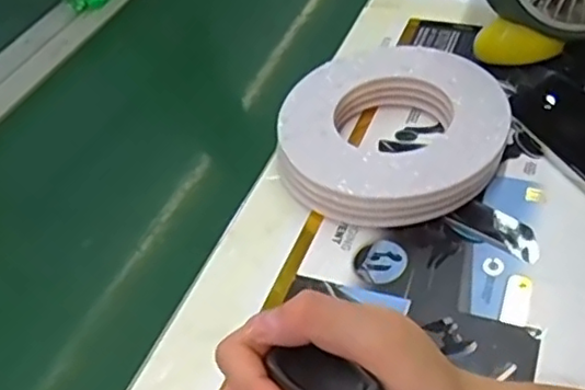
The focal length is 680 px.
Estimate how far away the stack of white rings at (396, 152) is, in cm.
59.4
